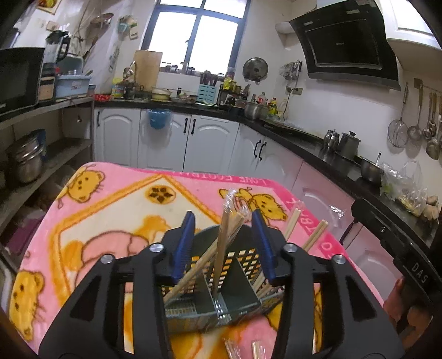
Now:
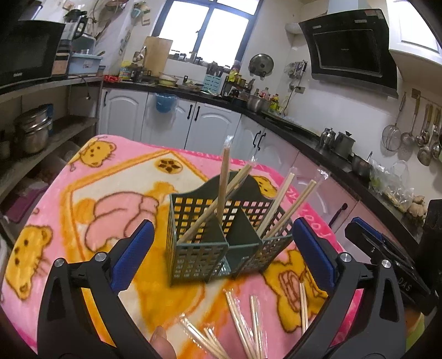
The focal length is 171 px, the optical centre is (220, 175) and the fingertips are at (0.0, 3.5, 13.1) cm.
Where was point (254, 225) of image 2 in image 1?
[251, 275]
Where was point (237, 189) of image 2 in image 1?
[232, 240]
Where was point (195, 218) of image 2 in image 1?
[183, 273]
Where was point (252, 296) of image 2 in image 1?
[254, 342]
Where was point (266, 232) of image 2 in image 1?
[262, 286]
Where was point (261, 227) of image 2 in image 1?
[257, 281]
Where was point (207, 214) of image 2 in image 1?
[195, 272]
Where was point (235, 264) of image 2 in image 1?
[234, 316]
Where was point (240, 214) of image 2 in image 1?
[235, 264]
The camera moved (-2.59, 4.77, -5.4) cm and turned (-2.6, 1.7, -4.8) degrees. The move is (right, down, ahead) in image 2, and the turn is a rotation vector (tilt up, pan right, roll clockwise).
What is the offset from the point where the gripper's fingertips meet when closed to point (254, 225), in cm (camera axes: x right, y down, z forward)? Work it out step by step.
In image 1: (251, 275)
Lens distortion: too large to triangulate
Estimated depth ≈ 28.7 cm
Right of the camera ≈ 6.0 cm
Down from the camera ≈ 8.7 cm
Offset = (right, down, depth) − fingertips = (6.0, 8.7, 28.7) − (0.0, 3.5, 13.1) = (6.0, 5.2, 15.6) cm
Is that point where the fingertips would close? no
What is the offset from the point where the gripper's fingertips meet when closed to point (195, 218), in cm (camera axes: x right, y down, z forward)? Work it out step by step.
In image 1: (183, 273)
Lens distortion: too large to triangulate
Estimated depth ≈ 24.4 cm
Right of the camera ≈ -3.6 cm
Down from the camera ≈ 6.3 cm
Offset = (right, down, depth) − fingertips = (-3.6, 6.3, 24.4) − (0.0, 3.5, 13.1) = (-3.6, 2.8, 11.3) cm
Is that point where the fingertips would close? no
